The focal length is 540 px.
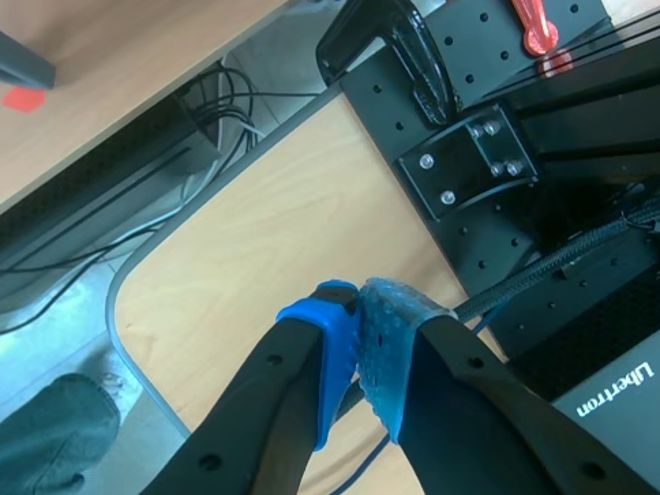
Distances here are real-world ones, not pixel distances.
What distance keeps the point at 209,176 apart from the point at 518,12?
0.79 meters

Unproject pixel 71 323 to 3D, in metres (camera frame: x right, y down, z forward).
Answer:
(-0.551, 0.163, 1.111)

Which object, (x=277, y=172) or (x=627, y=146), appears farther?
(x=277, y=172)

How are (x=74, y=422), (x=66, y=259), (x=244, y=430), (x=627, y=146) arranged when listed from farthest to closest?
(x=74, y=422) > (x=66, y=259) > (x=627, y=146) > (x=244, y=430)

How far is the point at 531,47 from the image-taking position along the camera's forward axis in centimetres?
39.6

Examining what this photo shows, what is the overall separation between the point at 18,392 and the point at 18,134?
0.95 metres

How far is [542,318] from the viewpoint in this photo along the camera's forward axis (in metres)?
0.42

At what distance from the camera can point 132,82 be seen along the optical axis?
1.264 feet

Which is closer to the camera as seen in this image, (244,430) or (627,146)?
(244,430)

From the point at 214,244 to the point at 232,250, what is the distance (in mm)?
13

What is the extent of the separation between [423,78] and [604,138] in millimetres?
142

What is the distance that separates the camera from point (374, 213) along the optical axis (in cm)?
40.6

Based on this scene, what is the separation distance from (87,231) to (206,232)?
37.0cm

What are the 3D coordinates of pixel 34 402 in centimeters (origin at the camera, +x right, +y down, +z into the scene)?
(-51.3, 26.9, 89.0)

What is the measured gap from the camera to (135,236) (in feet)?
3.59

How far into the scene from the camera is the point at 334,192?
1.312ft

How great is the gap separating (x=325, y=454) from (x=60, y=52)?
1.173 feet

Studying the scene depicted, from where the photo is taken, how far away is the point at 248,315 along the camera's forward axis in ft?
1.31

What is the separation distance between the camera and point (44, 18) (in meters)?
0.37

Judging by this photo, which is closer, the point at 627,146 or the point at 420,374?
the point at 420,374

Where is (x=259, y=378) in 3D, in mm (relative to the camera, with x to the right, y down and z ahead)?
(-11, 21, 86)

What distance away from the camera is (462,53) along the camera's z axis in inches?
15.53

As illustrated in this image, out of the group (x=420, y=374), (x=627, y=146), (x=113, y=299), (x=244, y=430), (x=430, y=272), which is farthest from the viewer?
(x=430, y=272)
